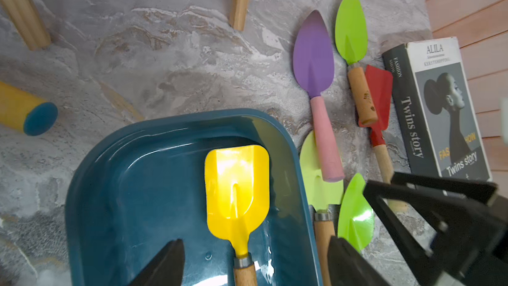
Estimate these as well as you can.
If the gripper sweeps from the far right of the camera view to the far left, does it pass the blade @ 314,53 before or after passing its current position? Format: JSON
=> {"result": "before"}
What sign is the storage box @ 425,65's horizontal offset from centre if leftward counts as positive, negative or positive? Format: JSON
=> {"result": "negative"}
